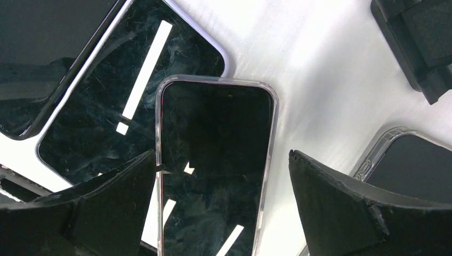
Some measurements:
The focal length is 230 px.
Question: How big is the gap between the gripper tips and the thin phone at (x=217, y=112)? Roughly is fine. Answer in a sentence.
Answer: It's 1 in.

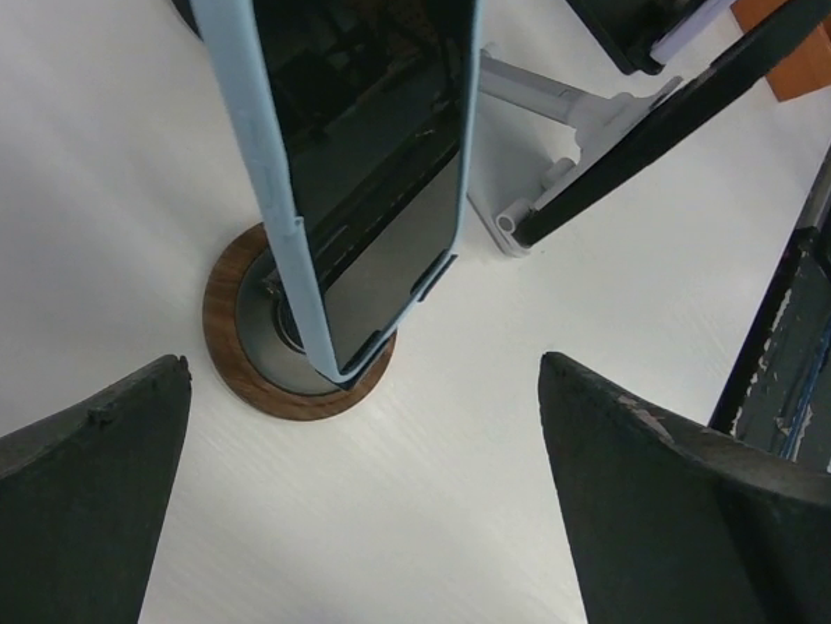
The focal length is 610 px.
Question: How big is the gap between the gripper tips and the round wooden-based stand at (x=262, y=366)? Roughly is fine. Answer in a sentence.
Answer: It's 5 in.

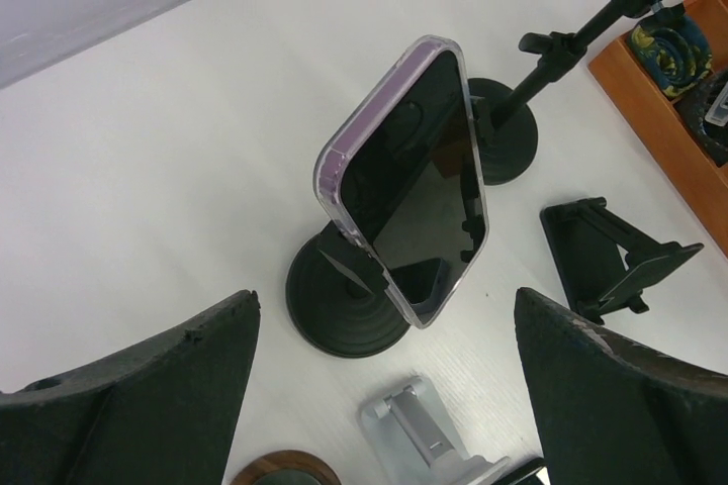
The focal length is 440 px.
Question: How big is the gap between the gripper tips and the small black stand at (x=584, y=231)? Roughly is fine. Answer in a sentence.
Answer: It's 14 in.

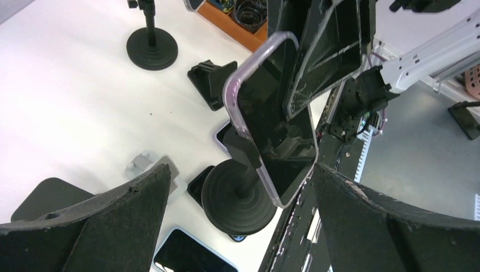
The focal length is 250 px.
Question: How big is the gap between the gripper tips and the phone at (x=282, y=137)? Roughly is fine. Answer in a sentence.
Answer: It's 2 in.

